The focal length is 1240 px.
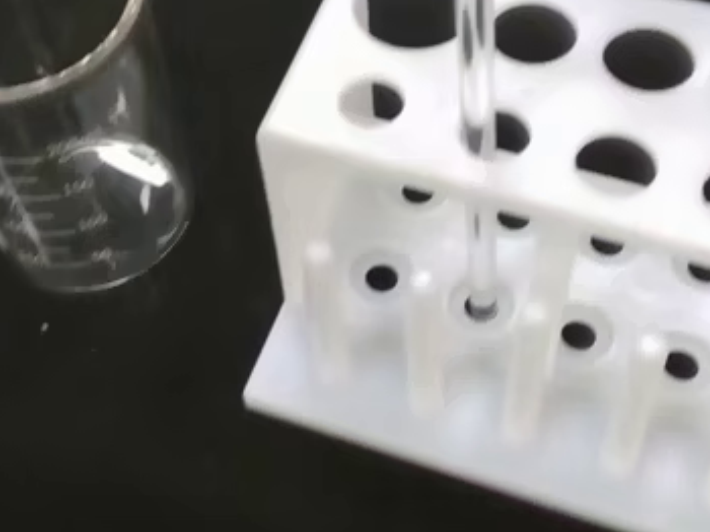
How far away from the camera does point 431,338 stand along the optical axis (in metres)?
0.31

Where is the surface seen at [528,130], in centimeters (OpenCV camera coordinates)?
(4.1, -3.2, 28.9)

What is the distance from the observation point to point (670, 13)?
30.4 cm

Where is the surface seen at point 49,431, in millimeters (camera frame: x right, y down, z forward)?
(-85, 46, 351)

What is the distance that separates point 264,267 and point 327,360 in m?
0.05

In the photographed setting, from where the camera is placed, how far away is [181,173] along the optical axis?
37.0cm

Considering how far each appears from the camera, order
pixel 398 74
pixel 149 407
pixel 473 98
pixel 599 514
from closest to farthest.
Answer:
pixel 473 98, pixel 398 74, pixel 599 514, pixel 149 407

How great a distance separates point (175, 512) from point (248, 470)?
2.2 cm

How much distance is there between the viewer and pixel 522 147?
0.966 feet

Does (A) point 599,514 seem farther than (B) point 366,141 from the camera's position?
Yes

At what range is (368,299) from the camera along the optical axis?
0.36 m

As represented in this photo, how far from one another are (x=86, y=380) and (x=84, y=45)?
0.10 m

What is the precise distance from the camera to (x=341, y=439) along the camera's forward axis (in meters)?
0.34

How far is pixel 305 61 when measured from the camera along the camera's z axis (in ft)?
0.99

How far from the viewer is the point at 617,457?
0.32m

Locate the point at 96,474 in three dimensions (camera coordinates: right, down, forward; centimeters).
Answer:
(-7.1, 5.7, 34.4)

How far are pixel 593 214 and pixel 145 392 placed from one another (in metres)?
0.15

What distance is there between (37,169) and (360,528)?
126 mm

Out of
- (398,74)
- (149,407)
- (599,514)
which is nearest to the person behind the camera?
(398,74)

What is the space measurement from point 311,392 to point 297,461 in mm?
19

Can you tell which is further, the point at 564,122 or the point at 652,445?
the point at 652,445

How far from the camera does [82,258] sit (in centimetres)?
35.5
